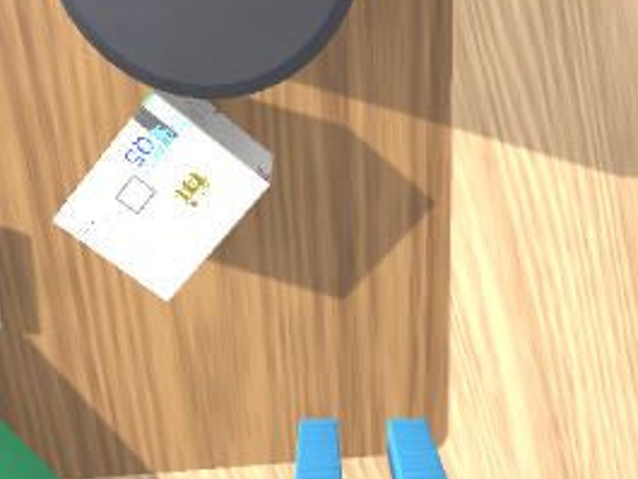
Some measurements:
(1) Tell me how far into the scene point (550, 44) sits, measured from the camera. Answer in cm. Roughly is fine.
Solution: ~25 centimetres.
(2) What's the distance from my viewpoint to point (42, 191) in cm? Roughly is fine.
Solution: ~26 centimetres.
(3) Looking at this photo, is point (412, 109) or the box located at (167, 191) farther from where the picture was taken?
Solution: Point (412, 109).
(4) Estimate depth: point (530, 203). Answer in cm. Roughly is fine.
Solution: ~27 centimetres.
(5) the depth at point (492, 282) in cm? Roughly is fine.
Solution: ~29 centimetres.
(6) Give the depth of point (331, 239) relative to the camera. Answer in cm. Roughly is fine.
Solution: ~27 centimetres.
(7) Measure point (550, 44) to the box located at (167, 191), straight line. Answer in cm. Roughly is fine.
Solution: ~17 centimetres.
